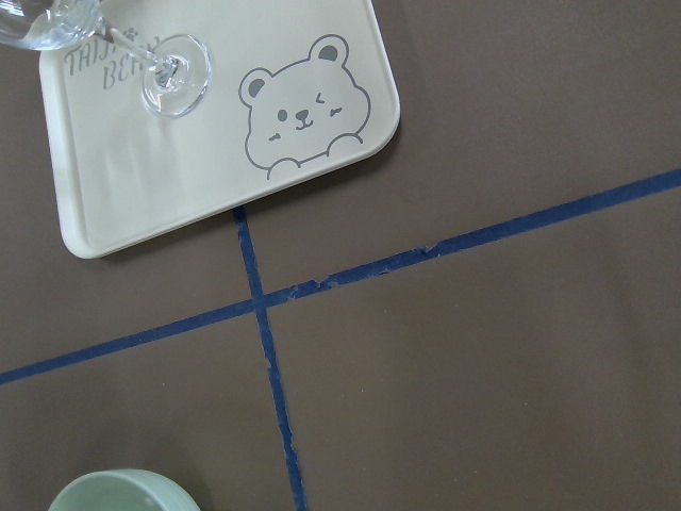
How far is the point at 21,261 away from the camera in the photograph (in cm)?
45.7

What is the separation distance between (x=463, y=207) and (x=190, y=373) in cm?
24.0

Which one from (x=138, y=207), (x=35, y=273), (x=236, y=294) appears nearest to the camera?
(x=236, y=294)

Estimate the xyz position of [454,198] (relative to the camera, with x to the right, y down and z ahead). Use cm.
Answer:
(7.4, -3.6, 32.4)

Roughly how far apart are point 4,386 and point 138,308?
0.170m

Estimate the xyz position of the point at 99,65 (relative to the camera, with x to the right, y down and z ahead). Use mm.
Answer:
(-218, -170, 442)

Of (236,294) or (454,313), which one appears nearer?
(454,313)

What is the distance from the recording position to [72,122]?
1.469ft

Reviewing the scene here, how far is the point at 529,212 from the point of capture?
30.7 cm

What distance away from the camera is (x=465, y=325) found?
0.314m

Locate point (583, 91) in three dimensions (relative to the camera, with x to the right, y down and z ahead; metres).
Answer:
(0.149, -0.100, 0.303)

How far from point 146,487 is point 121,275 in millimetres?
172

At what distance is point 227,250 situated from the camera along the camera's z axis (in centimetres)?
38.0

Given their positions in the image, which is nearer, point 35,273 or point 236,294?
point 236,294

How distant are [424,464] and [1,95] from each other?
1.703 feet

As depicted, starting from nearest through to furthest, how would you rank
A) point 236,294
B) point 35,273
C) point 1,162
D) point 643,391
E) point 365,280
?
point 643,391 → point 365,280 → point 236,294 → point 35,273 → point 1,162

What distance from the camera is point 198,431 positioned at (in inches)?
14.77

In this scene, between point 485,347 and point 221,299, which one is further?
point 221,299

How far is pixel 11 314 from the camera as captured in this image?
0.456 metres

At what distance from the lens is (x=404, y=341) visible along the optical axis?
327mm

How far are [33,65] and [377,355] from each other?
1.423 feet

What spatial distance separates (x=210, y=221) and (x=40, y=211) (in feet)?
0.613

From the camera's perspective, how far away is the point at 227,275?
379mm
